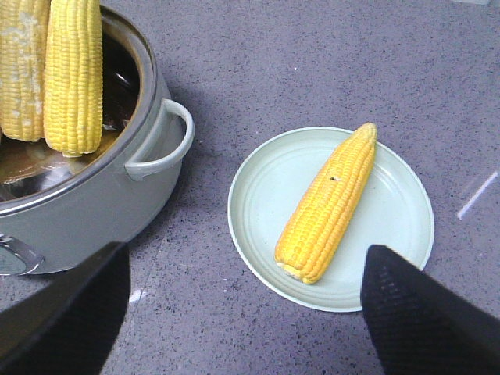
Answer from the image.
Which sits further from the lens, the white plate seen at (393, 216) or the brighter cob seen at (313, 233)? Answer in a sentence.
Out of the brighter cob seen at (313, 233) and the white plate seen at (393, 216), the one further from the camera is the white plate.
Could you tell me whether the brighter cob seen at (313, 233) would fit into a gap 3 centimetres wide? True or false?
false
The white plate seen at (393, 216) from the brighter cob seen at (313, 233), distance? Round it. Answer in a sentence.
distance from the white plate seen at (393, 216) to the brighter cob seen at (313, 233) is roughly 10 centimetres
